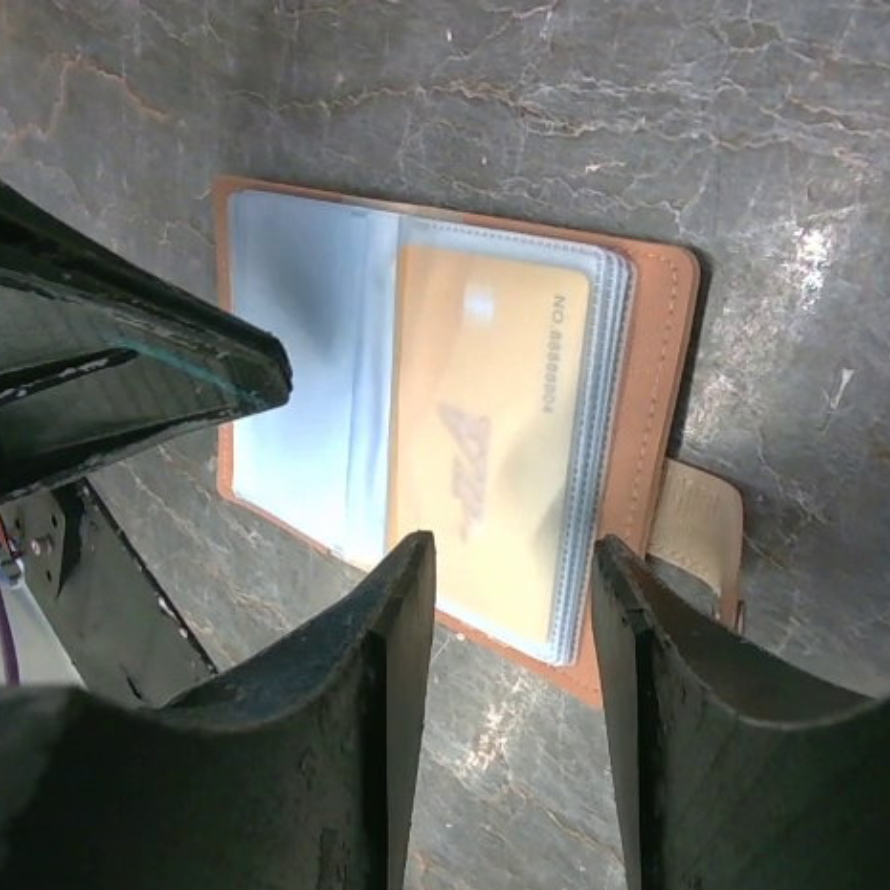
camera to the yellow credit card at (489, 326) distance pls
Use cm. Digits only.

17.2

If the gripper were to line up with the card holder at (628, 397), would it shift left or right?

right

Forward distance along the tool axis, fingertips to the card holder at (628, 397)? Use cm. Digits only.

2.7

